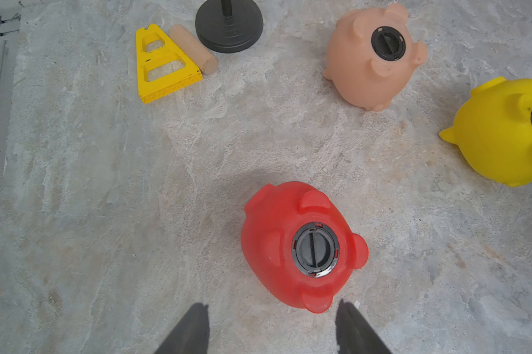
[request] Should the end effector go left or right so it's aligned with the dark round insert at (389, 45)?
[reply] Hmm, right.
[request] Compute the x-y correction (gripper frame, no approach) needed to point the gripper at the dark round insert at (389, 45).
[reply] Move 5.5 in right and 2.6 in up.
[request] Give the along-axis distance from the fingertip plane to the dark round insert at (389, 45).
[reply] Approximately 10.9 in.
